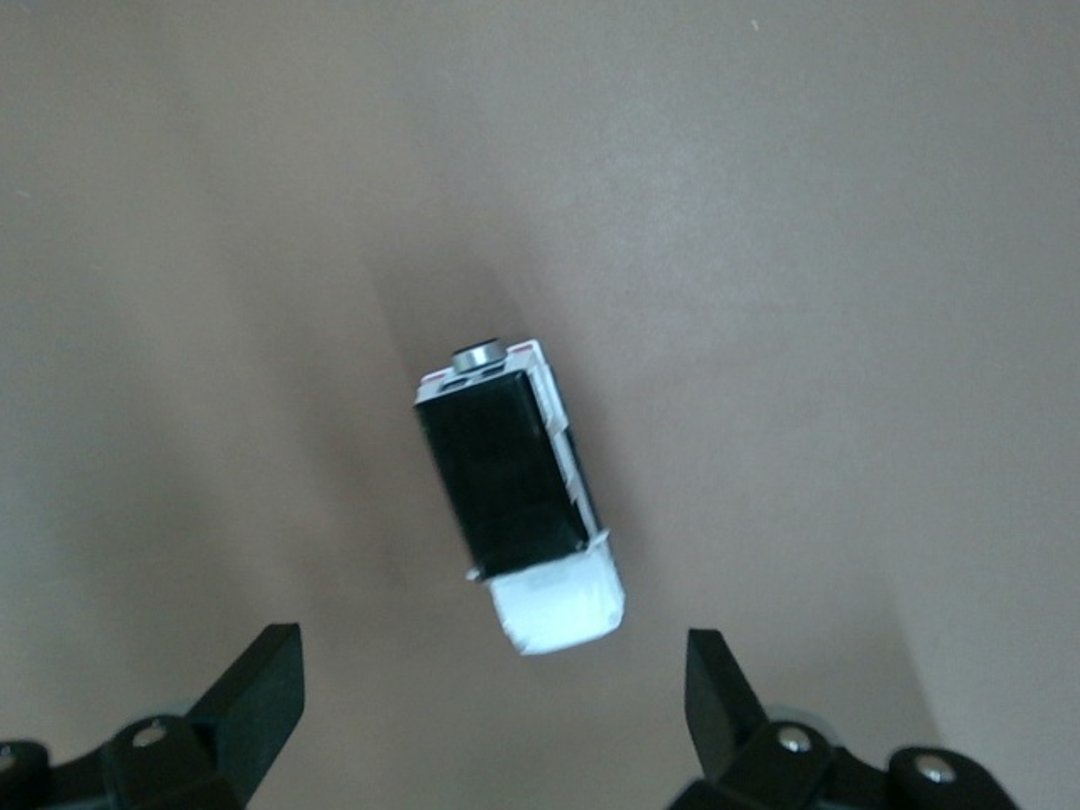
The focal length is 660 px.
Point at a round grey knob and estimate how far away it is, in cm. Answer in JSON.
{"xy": [485, 353], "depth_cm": 24.2}
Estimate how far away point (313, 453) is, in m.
0.287
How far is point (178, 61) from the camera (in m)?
0.264
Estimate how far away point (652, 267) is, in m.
0.269
